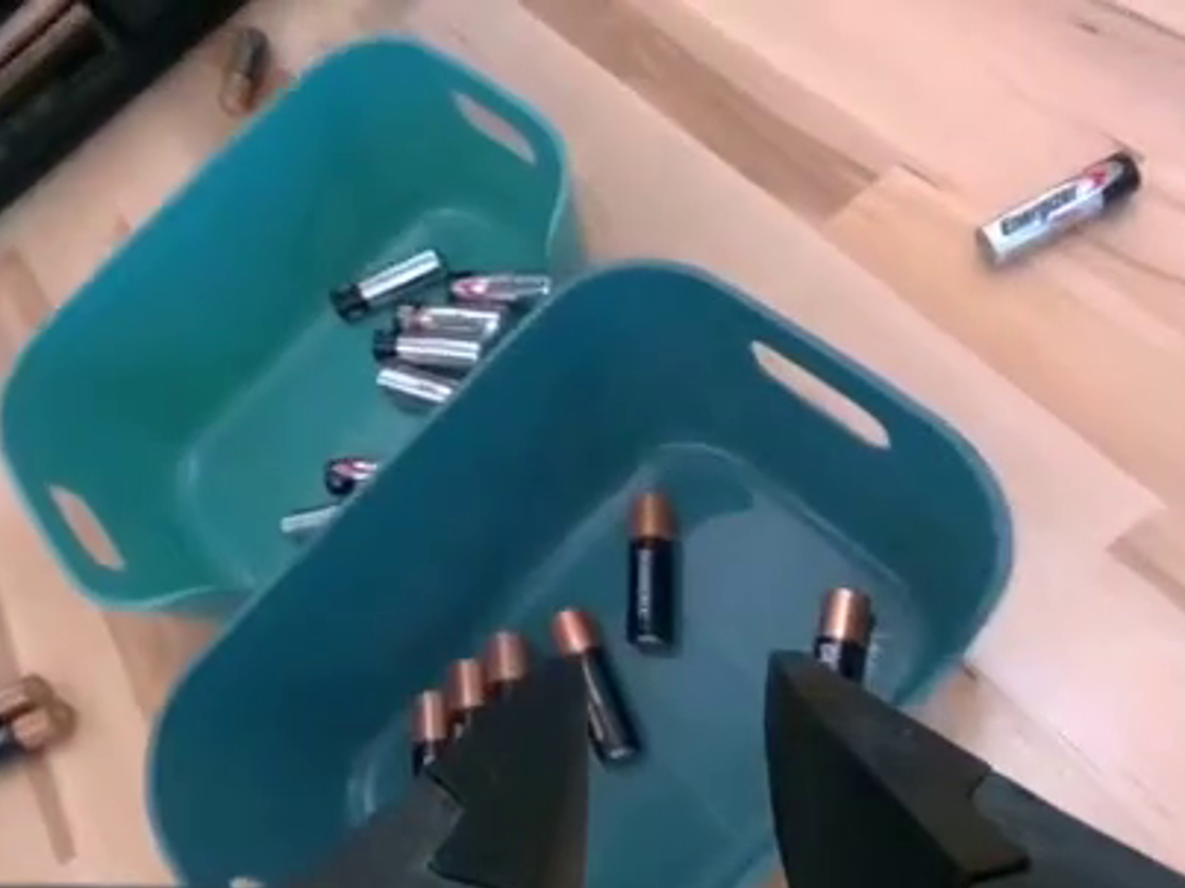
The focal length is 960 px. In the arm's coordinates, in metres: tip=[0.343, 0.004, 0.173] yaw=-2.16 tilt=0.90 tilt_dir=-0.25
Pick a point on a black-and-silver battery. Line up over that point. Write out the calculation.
Black-and-silver battery: at (1104, 186)
Where the gripper would land: (869, 885)
Offset right in the picture ≈ 0.100 m
Offset up in the picture ≈ 0.203 m
Picture right, in the arm's axes = (cos(yaw), sin(yaw)) = (cos(-2.16), sin(-2.16)) = (-0.556, -0.831)
Picture up, in the arm's axes = (-sin(yaw), cos(yaw)) = (0.831, -0.556)
Move = offset right × picture right + offset up × picture up = 0.100 × (-0.556, -0.831) + 0.203 × (0.831, -0.556) = (0.113, -0.196) m
New position = tip + move = (0.343, 0.004) + (0.113, -0.196) = (0.456, -0.192) m
Length of the move = √(0.113² + (-0.196)²) = 0.226 m
Lined up to begin with (within 0.02 m)? 0.226 ≥ 0.02, so no
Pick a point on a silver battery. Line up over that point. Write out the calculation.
Silver battery: at (410, 383)
Where the gripper would land: (869, 885)
Offset right in the picture ≈ -0.143 m
Offset up in the picture ≈ 0.185 m
Picture right, in the arm's axes = (cos(yaw), sin(yaw)) = (cos(-2.16), sin(-2.16)) = (-0.556, -0.831)
Picture up, in the arm's axes = (-sin(yaw), cos(yaw)) = (0.831, -0.556)
Move = offset right × picture right + offset up × picture up = -0.143 × (-0.556, -0.831) + 0.185 × (0.831, -0.556) = (0.233, 0.016) m
New position = tip + move = (0.343, 0.004) + (0.233, 0.016) = (0.576, 0.020) m
Length of the move = √(0.233² + 0.016²) = 0.234 m
Lined up to begin with (within 0.02 m)? 0.234 ≥ 0.02, so no
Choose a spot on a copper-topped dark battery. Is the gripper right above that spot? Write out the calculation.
Copper-topped dark battery: at (574, 633)
Where the gripper would land: (869, 885)
Offset right in the picture ≈ -0.077 m
Offset up in the picture ≈ 0.076 m
Picture right, in the arm's axes = (cos(yaw), sin(yaw)) = (cos(-2.16), sin(-2.16)) = (-0.556, -0.831)
Picture up, in the arm's axes = (-sin(yaw), cos(yaw)) = (0.831, -0.556)
Move = offset right × picture right + offset up × picture up = -0.077 × (-0.556, -0.831) + 0.076 × (0.831, -0.556) = (0.106, 0.022) m
New position = tip + move = (0.343, 0.004) + (0.106, 0.022) = (0.449, 0.026) m
Length of the move = √(0.106² + 0.022²) = 0.108 m
Lined up (within 0.02 m)? 0.108 ≥ 0.02, so no
